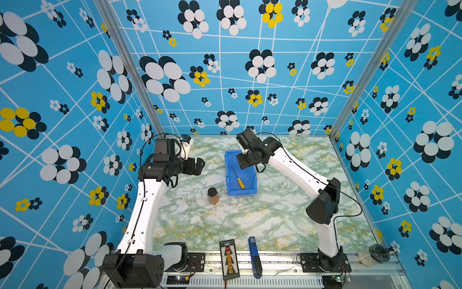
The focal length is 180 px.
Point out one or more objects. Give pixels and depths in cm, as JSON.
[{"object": "brown jar black lid", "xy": [213, 195], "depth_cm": 85.0}]
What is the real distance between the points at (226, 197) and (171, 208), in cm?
28.4
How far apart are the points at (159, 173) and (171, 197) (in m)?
0.51
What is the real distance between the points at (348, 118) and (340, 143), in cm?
17.0
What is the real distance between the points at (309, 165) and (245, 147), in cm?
58.9
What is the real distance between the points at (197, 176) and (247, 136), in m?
0.51
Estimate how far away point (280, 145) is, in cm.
58.5
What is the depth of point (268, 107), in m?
1.10
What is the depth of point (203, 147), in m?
1.17
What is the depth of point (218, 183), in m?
1.00
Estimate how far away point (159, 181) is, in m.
0.48
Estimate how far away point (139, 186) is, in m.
0.47
